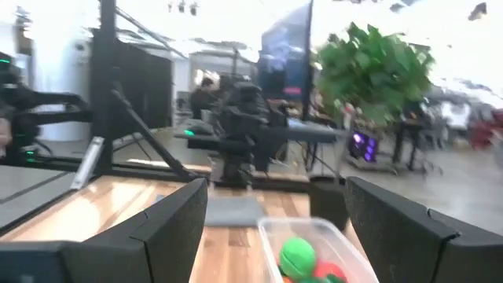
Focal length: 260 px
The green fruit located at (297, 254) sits 26.3 centimetres from the gripper's fingertips.
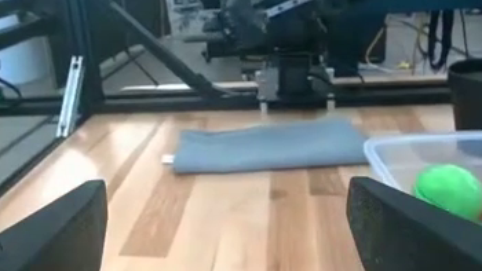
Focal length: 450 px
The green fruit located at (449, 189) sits 28.2 centimetres from the gripper's fingertips.
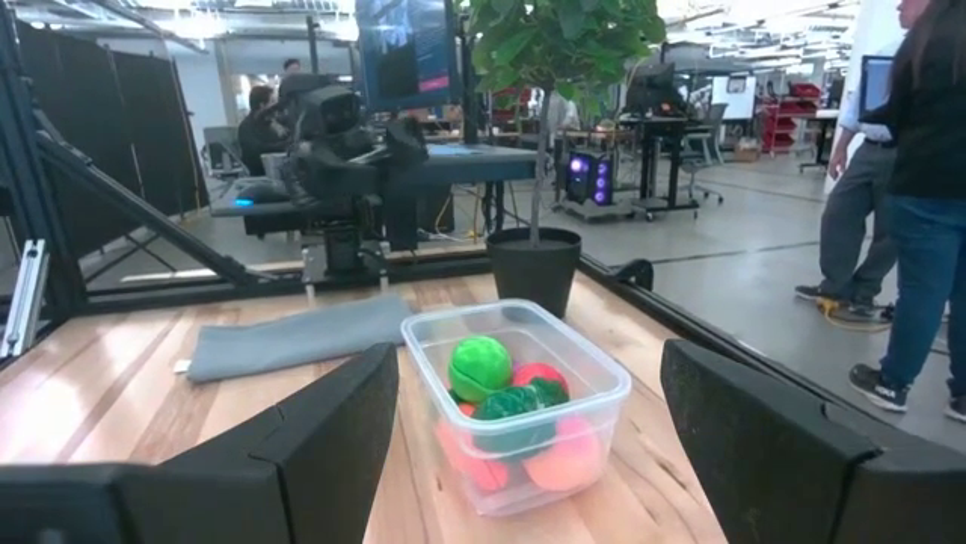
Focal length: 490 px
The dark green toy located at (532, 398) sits 20.8 centimetres from the gripper's fingertips.
